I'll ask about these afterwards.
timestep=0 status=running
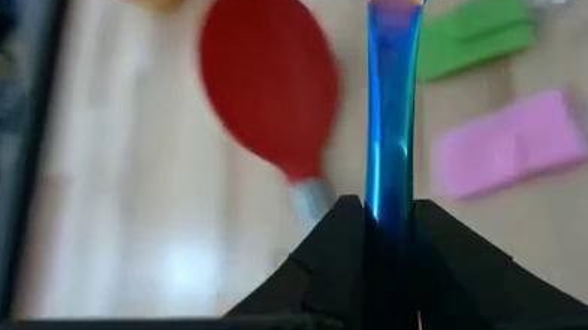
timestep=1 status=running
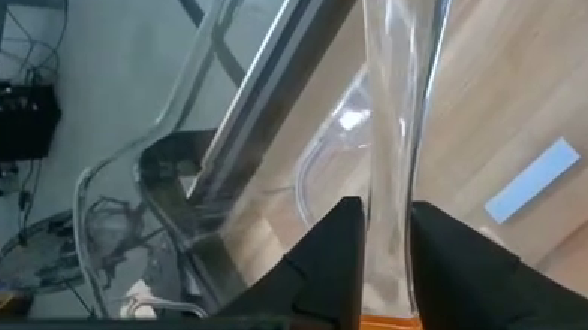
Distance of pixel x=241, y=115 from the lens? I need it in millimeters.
274 millimetres

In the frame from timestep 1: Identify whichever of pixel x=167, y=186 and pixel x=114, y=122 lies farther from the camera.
pixel x=114, y=122

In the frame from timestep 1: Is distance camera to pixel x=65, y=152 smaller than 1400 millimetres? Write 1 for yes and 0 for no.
0

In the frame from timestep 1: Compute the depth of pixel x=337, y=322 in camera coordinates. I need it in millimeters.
62 millimetres

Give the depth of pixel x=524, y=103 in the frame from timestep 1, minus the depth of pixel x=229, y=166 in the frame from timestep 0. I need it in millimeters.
-133 millimetres

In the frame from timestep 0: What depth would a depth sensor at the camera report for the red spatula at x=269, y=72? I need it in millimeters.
255 millimetres

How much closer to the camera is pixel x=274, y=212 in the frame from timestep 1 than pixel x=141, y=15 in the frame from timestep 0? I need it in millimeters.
122 millimetres

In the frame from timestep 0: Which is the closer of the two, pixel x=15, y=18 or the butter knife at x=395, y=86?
the butter knife at x=395, y=86

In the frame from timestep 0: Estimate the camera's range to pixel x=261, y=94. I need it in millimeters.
254 millimetres

